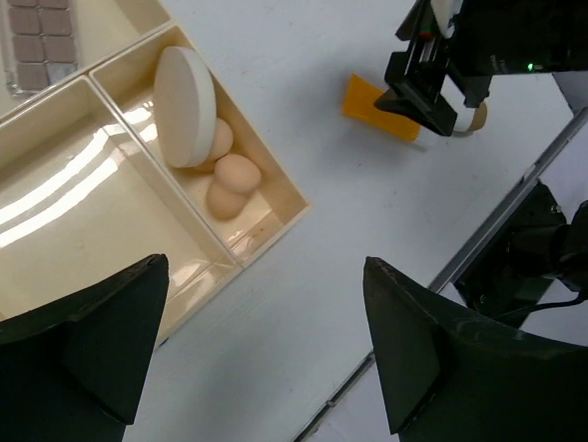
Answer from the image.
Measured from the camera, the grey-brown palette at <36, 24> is 283 mm away.
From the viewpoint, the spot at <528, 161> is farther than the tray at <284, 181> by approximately 219 mm.
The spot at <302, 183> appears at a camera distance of 386 mm.
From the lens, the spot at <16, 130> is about 242 mm away.
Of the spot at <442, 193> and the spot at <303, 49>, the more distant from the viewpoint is the spot at <442, 193>.
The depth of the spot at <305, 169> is 388 mm.
